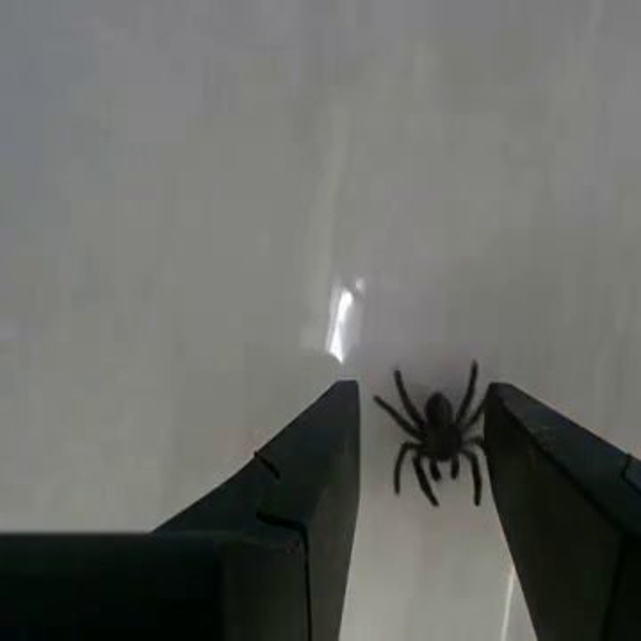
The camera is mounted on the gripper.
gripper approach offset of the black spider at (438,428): 26mm
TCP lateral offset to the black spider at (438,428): right by 4mm
